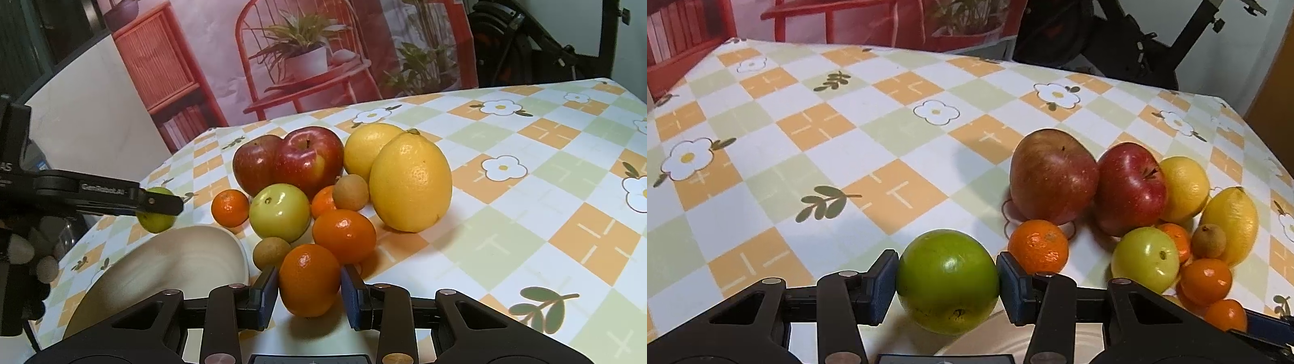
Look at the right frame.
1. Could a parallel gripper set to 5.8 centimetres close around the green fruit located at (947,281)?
yes
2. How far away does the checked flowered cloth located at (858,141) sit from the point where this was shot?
The camera is 28 centimetres from the checked flowered cloth located at (858,141).
